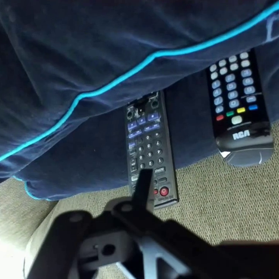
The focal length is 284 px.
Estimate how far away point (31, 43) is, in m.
0.177
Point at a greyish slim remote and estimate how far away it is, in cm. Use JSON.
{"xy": [151, 147], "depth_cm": 27.6}
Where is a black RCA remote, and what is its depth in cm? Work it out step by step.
Pixel: (242, 126)
Opposite edges: (211, 115), (265, 104)
Size in the image = √((265 - 211)² + (115 - 104)²) = 55 px
Physical size ≈ 4.5 cm
Distance = focal length · physical size / size in the image = 284 · 4.5 / 55 = 23.2 cm
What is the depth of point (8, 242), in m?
0.581
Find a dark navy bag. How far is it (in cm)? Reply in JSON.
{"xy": [45, 69], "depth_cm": 18.4}
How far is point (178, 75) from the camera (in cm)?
20.1
